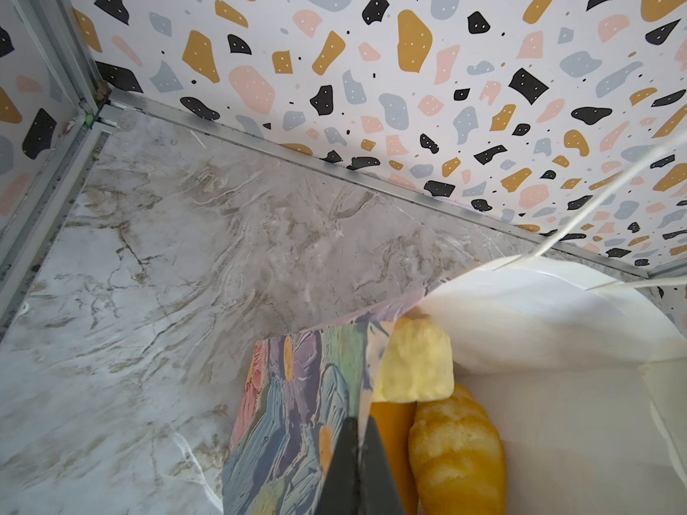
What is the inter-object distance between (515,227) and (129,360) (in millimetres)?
659

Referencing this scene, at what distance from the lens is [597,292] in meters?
0.14

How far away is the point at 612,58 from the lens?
0.33 meters

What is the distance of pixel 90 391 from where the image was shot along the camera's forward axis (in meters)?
0.27

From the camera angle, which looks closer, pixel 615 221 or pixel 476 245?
pixel 476 245

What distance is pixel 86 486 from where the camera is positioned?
9.61 inches

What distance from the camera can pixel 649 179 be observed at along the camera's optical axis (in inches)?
18.44

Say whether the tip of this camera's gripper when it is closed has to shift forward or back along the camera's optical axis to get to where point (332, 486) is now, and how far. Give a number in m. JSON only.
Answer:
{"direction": "back", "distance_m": 0.028}

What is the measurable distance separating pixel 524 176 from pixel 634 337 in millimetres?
412

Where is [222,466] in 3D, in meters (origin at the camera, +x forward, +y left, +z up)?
(0.276, 0.117, -0.190)

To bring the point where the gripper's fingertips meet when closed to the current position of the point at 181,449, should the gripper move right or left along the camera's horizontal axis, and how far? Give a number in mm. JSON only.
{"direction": "left", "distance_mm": 156}

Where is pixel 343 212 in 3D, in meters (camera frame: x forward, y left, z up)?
(0.440, -0.001, 0.062)

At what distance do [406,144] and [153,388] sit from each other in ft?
1.43

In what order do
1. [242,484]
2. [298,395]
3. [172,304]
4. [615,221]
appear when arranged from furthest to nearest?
[615,221] → [172,304] → [242,484] → [298,395]

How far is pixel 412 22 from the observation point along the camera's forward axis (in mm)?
318

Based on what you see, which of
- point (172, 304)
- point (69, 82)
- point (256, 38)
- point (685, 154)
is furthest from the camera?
point (685, 154)

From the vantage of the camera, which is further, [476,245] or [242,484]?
[476,245]

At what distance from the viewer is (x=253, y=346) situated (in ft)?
1.07

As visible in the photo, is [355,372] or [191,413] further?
[191,413]

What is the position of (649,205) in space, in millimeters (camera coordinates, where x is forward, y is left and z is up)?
(519, -574, 91)

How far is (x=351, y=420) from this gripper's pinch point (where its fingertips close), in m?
0.01

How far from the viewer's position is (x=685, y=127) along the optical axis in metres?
0.39

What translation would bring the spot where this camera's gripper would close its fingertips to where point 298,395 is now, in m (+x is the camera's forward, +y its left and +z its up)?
(0.043, 0.025, -0.006)

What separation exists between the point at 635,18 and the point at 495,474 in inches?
17.11

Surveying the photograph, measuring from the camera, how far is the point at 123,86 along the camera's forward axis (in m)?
0.41

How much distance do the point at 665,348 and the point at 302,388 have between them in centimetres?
19.0

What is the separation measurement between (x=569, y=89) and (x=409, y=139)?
0.675 feet
